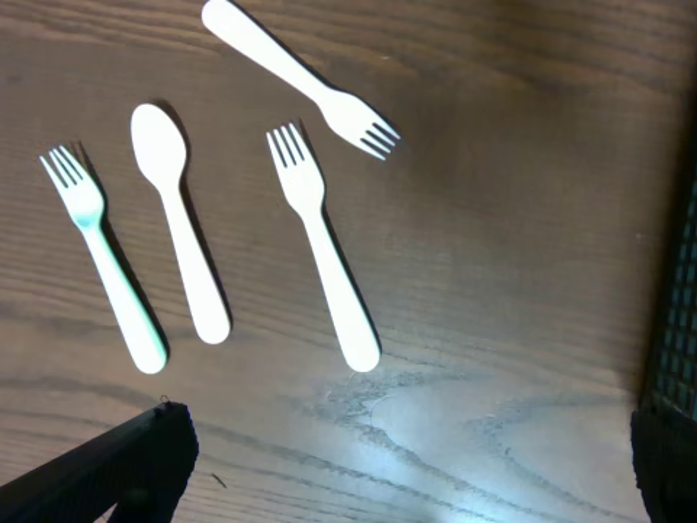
Would a rule saying the gripper must be to the left of the white spoon @ (160, 147), in the camera's view, be satisfied?
[A] no
[B] yes
[A]
Gripper shoves the white spoon @ (160, 147) sideways, camera view: which way does it go, left or right?
[A] right
[B] left
[B]
